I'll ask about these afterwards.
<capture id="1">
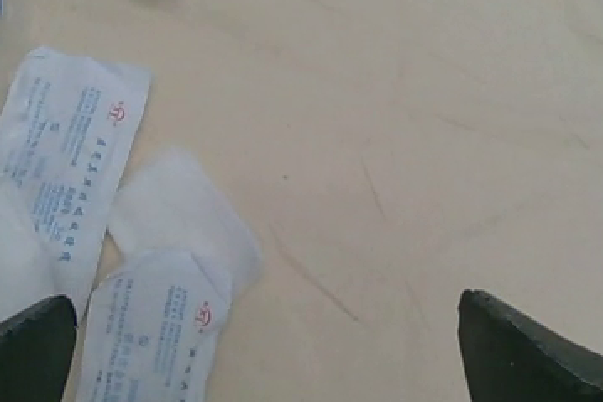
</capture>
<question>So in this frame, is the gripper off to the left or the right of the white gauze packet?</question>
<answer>right</answer>
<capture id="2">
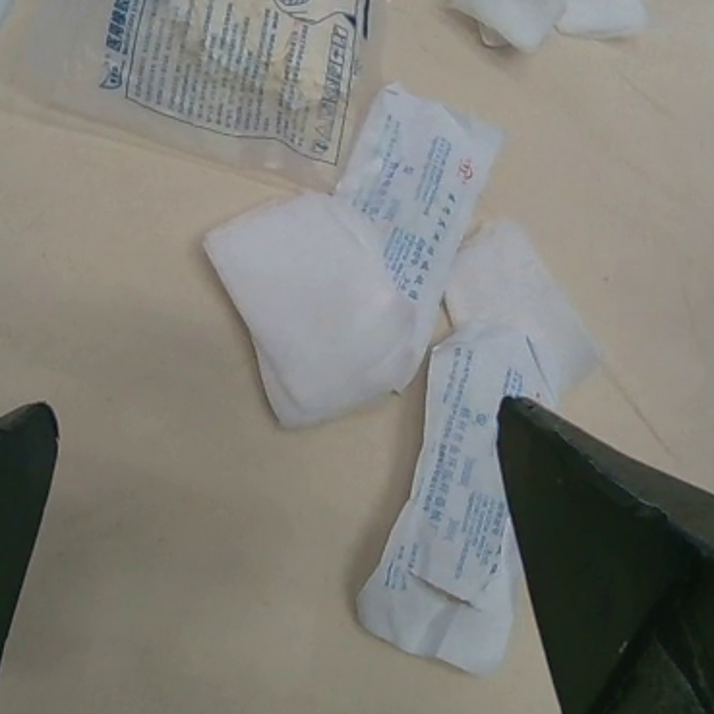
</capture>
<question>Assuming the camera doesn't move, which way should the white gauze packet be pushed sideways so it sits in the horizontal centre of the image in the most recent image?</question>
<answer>right</answer>
